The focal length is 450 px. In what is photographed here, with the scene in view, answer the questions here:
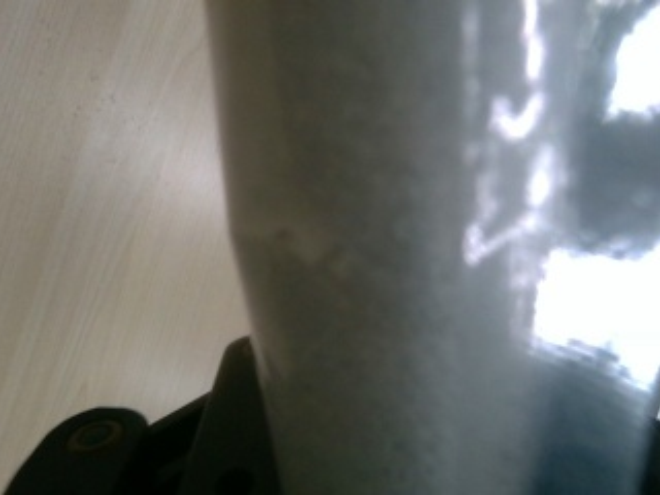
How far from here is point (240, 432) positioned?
6.1 centimetres

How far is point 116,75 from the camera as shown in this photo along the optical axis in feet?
0.75

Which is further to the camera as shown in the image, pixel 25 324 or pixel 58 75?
pixel 25 324

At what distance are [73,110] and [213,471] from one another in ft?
0.68

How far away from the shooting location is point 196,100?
313mm

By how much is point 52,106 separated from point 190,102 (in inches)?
4.73

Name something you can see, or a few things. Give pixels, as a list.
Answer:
- bag [417, 256]

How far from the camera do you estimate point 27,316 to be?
0.22 meters

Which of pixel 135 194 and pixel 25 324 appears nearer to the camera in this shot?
pixel 25 324

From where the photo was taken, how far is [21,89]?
0.18 metres

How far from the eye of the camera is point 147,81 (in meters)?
0.25

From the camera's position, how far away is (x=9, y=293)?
0.677ft

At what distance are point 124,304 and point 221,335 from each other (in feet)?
0.83

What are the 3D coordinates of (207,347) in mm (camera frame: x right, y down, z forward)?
(-138, 113, 508)

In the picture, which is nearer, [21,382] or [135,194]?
[21,382]

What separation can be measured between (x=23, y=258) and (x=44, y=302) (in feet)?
0.11

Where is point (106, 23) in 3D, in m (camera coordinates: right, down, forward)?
(-0.104, -0.104, 0.209)

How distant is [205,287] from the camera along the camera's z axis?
0.44m
